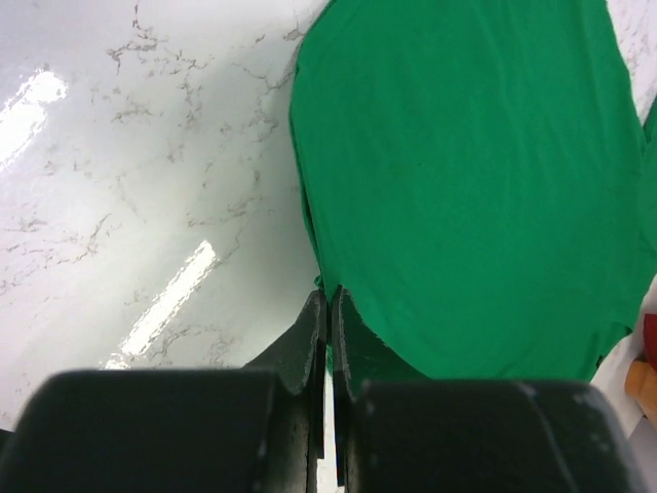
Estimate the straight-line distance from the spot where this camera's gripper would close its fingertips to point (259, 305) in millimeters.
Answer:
137

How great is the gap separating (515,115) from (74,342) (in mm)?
369

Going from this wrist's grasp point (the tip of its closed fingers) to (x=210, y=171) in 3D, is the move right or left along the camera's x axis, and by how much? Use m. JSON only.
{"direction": "left", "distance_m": 0.071}

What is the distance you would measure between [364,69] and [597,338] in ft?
1.582

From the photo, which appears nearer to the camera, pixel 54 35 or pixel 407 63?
pixel 54 35

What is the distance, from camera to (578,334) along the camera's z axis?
505mm

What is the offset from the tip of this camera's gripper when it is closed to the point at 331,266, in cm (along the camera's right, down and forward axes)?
(-0.1, -0.5, 14.2)

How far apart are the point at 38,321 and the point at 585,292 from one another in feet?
1.778

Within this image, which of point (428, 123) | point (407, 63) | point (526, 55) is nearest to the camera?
point (407, 63)

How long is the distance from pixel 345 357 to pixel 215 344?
0.669ft

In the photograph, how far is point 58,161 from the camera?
0.198m

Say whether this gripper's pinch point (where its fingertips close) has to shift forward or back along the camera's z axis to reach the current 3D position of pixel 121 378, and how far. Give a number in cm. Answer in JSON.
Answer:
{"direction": "back", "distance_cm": 11.6}

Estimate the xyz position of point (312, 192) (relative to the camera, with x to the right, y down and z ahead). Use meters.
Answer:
(-0.014, -0.037, 0.270)

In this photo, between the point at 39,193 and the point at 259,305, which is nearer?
the point at 39,193

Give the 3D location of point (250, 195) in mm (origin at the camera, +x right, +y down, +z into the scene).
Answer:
(-52, -33, 253)

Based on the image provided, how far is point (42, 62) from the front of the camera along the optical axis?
0.185m

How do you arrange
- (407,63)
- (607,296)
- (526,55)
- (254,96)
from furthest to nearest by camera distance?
(607,296) → (526,55) → (407,63) → (254,96)

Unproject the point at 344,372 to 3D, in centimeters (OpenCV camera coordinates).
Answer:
(0.2, 2.4, 7.7)

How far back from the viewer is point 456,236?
13.85 inches

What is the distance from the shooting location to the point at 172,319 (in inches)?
9.78

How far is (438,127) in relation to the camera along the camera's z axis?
30.9 cm

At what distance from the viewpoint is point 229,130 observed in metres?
0.235

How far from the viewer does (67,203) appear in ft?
0.672

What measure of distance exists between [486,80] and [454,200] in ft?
0.323

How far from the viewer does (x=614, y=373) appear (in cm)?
61.4

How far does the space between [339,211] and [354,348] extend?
0.659 ft

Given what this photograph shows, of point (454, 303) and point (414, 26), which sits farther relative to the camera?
point (454, 303)
